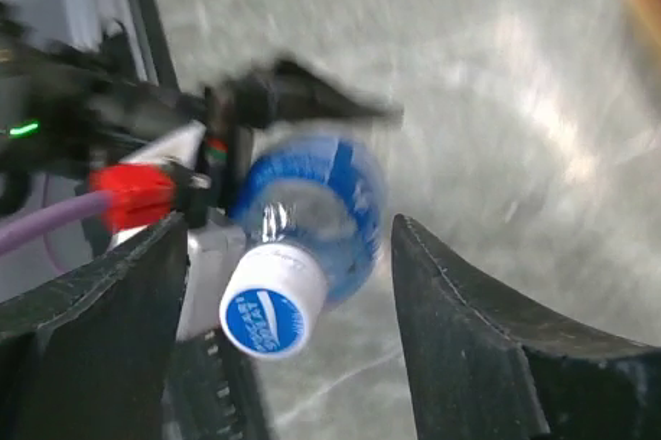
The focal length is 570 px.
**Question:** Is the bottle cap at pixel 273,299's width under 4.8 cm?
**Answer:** Yep

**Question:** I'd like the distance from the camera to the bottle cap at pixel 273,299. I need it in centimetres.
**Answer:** 17.4 cm

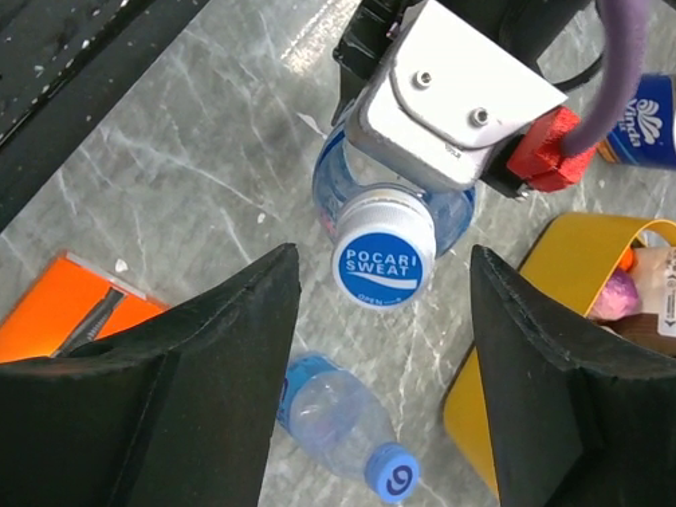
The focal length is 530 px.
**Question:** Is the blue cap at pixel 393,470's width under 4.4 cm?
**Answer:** Yep

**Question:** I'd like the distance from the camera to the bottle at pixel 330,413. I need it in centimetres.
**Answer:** 37.9 cm

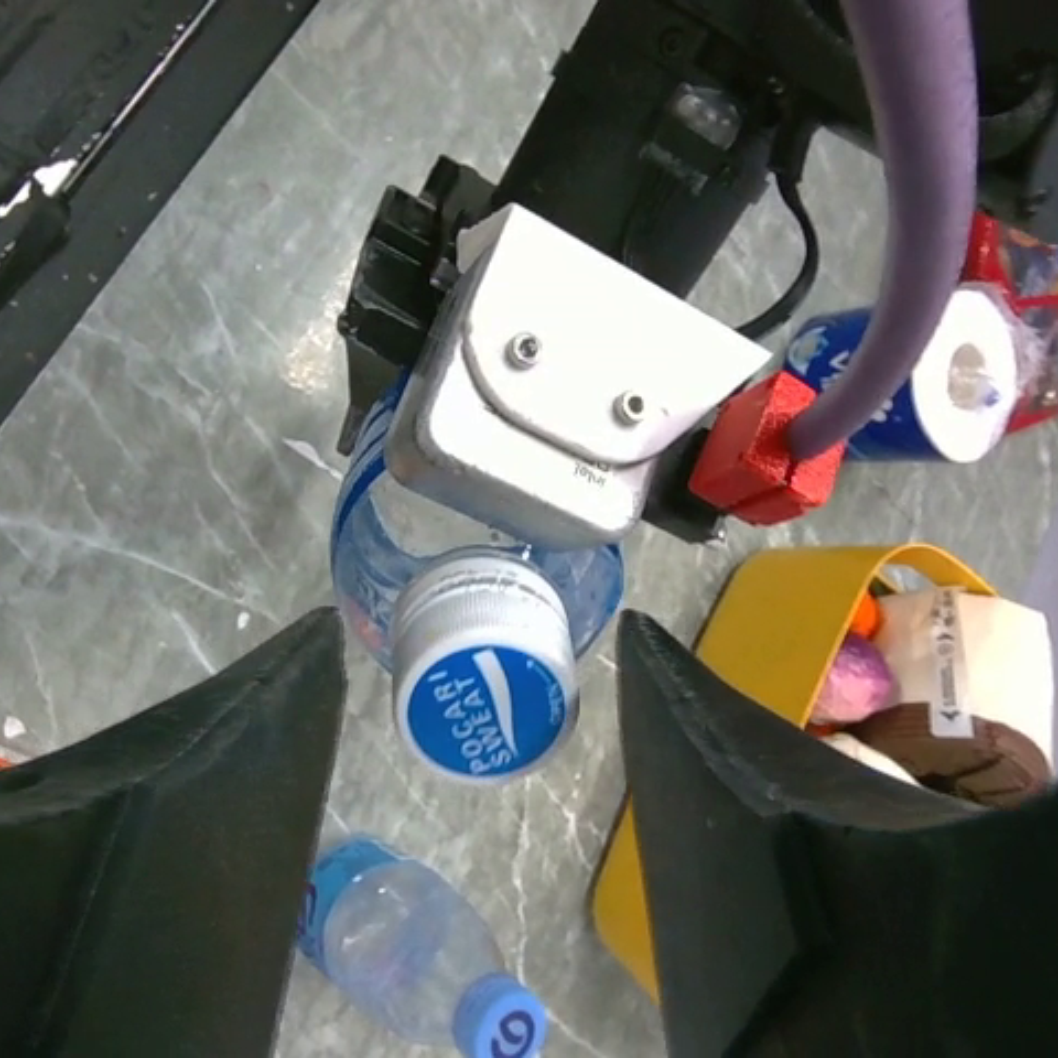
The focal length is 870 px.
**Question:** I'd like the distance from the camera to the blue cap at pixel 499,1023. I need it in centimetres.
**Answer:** 31.6 cm

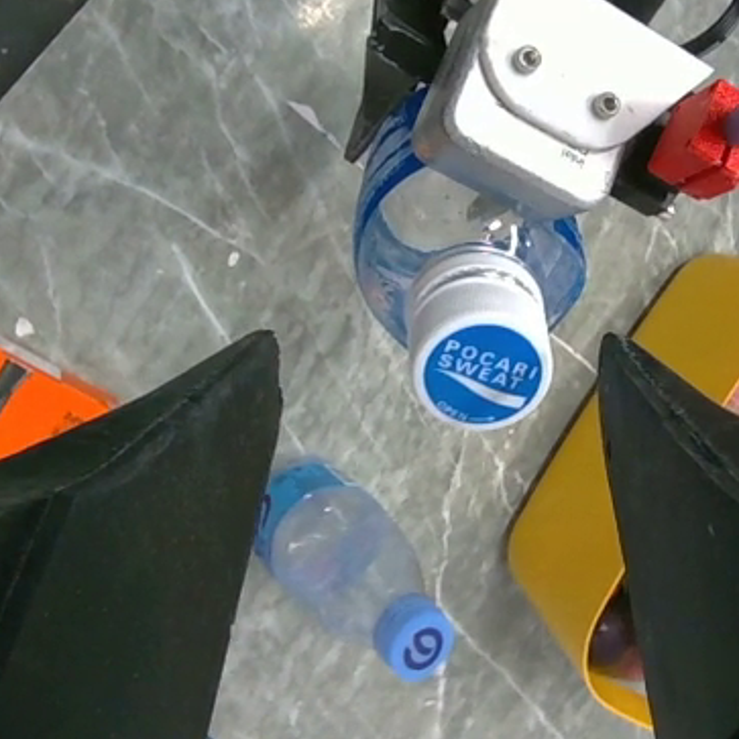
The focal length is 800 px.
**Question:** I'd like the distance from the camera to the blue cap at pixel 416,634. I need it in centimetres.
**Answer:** 34.3 cm

